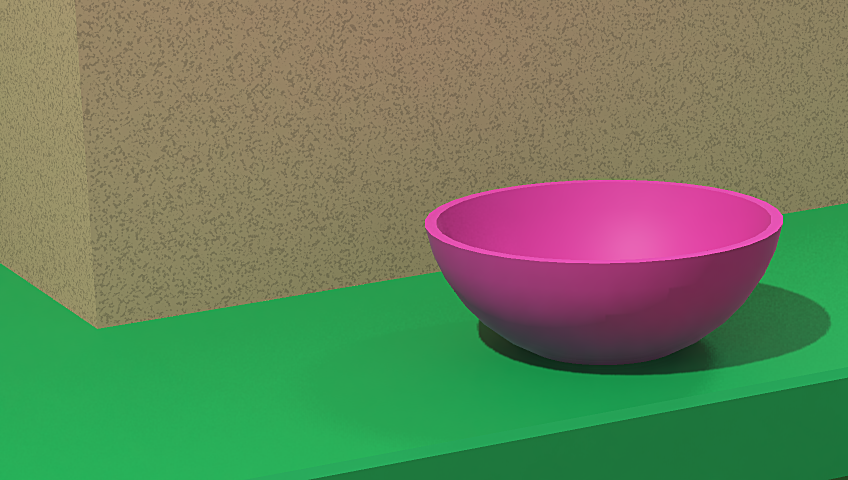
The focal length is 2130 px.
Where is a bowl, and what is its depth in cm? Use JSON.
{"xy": [604, 292], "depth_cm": 51.2}
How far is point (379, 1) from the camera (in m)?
0.608
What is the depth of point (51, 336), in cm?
58.1
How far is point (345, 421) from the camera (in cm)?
50.4
